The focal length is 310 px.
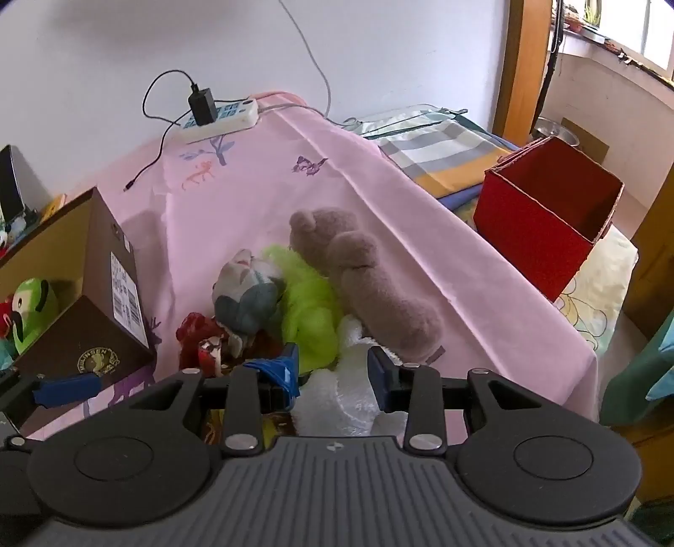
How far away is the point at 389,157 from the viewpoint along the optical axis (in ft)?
1.967

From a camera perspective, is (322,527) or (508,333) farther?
(508,333)

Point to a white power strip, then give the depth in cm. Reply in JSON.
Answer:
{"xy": [219, 118], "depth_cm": 52.6}

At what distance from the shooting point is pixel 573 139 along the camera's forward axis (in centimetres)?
136.3

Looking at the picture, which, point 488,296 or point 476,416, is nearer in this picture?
point 476,416

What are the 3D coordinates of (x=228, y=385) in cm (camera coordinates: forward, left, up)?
(8.5, 3.2, -3.3)

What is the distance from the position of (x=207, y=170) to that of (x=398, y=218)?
33.0cm

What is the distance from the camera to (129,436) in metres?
0.049

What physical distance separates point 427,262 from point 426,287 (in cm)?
3.1

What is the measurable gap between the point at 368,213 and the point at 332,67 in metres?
0.547

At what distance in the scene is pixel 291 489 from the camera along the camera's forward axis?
0.044m

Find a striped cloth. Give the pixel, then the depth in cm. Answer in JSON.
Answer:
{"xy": [442, 147], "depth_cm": 61.8}

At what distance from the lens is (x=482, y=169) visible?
55.2 cm

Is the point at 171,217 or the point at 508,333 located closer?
the point at 508,333

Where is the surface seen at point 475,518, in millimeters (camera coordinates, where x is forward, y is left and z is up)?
(35, -22, -39)

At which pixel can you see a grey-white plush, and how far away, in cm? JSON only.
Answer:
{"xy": [249, 290], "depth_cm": 21.0}

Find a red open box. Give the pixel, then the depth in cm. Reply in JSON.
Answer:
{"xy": [543, 222], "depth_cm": 34.1}

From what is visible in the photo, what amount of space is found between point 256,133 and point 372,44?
17.21 inches

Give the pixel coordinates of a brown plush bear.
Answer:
[371,282]

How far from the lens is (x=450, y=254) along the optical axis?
302 millimetres

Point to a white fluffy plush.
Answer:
[341,404]

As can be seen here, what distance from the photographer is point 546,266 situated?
0.364 metres

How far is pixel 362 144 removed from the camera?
480mm
